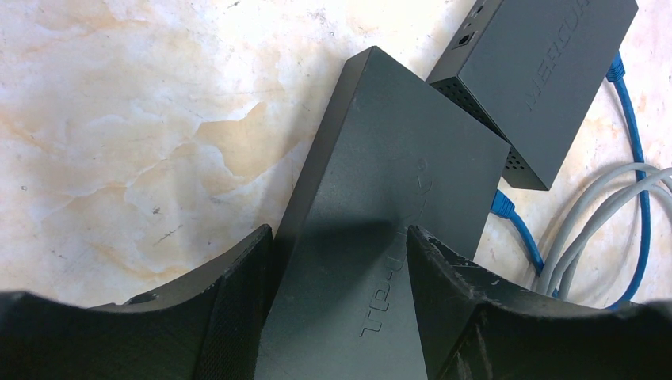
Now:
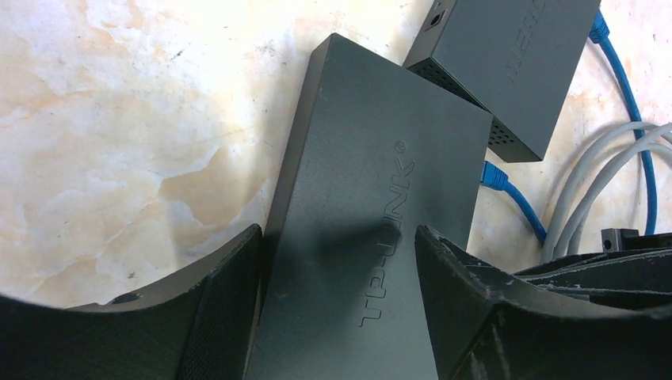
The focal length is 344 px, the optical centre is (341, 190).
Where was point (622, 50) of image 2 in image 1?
[638, 87]
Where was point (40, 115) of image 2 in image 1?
[97, 35]
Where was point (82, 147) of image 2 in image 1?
[130, 75]
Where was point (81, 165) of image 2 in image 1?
[126, 92]
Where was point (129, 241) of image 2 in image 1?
[160, 176]
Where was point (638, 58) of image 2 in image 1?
[650, 97]
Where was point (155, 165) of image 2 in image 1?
[197, 106]
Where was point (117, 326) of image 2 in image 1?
on the gripper
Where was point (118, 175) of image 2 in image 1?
[160, 109]
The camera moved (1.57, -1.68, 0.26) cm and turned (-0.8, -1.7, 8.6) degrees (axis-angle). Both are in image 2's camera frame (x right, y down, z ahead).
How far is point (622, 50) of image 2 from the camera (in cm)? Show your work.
In image 1: (638, 87)
Lens distortion: small
Without the rotation = (638, 87) rotated by (0.8, 1.7, -8.6) degrees = (638, 34)
Parallax in x = 638 − 622 = 16 px
Pixels from centre = 638 − 341 = 297 px
Depth = (focal length × move right − pixels from centre × move ahead) / parallax = (344 × 1.57 − 297 × 0.26) / 16 = (540.08 − 77.22) / 16 = 462.86 / 16 = 28.9 cm
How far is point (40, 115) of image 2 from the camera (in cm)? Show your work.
In image 1: (97, 35)
Lens distortion: small
Without the rotation = (97, 35) rotated by (0.8, 1.7, -8.6) degrees = (90, 70)
Parallax in x = 90 − 40 = 50 px
Pixels from centre = 90 − 341 = -251 px
Depth = (focal length × move right − pixels from centre × move ahead) / parallax = (344 × 1.57 − (-251) × 0.26) / 50 = (540.08 − (-65.26)) / 50 = 605.34 / 50 = 12.1 cm
